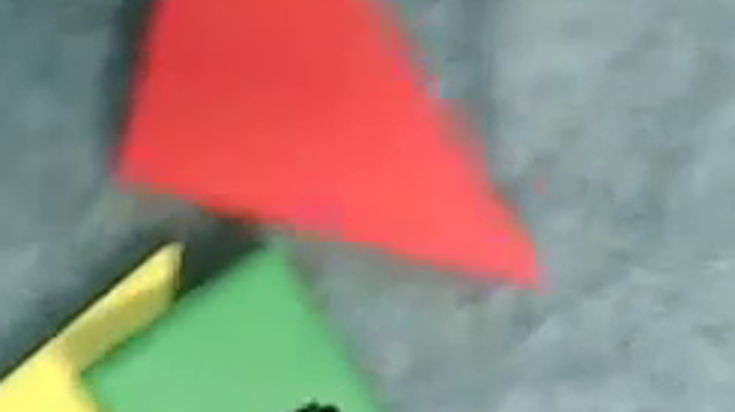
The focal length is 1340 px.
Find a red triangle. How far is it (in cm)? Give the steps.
Location: (288, 76)
Edge pixels: (122, 177), (396, 13)
Size in the image = √((396 - 122)² + (177 - 13)²) = 319 px
Physical size ≈ 5.1 cm
Distance = focal length × physical size / size in the image = 1340 × 5.1 / 319 = 21.4 cm
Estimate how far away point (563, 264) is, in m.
0.22
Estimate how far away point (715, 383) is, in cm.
22.2
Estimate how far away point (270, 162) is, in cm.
20.9
